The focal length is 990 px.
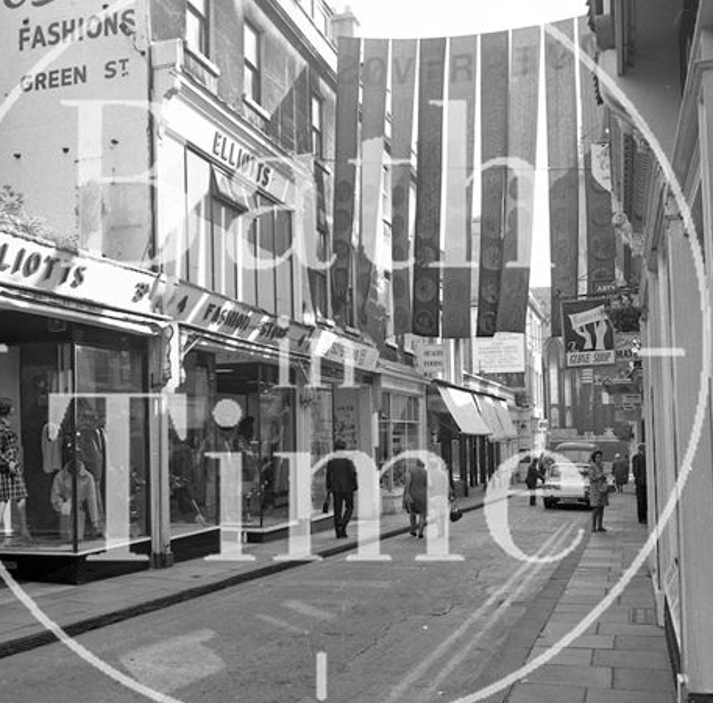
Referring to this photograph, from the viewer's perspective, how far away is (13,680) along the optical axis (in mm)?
7630

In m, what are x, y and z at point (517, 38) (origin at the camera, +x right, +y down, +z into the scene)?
(2.24, -4.38, 14.02)

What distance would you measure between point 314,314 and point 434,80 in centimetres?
767

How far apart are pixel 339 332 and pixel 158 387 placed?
27.1ft

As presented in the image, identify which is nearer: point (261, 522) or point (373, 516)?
point (261, 522)

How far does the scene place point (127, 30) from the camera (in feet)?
48.2

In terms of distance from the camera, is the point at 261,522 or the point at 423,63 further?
the point at 261,522

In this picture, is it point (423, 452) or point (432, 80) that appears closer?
point (432, 80)

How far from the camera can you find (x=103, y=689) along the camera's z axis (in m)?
7.27

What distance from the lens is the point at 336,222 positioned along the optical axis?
55.6 ft

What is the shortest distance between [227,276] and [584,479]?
15.9 metres

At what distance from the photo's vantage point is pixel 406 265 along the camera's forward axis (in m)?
15.8

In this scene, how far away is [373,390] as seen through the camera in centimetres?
2521

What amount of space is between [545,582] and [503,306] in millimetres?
4008

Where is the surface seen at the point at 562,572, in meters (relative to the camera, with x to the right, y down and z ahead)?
(2.91, 3.14, 14.04)

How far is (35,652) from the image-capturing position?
8.71 m

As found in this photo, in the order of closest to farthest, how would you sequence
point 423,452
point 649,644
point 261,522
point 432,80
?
point 649,644, point 432,80, point 261,522, point 423,452

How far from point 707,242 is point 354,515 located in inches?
789

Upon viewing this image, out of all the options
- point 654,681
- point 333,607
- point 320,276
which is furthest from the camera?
point 320,276

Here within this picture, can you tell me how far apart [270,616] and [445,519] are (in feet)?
32.9

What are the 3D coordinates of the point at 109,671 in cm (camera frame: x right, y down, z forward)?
(-201, 262, 793)

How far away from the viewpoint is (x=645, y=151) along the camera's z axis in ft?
23.4

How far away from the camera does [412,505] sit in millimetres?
19145
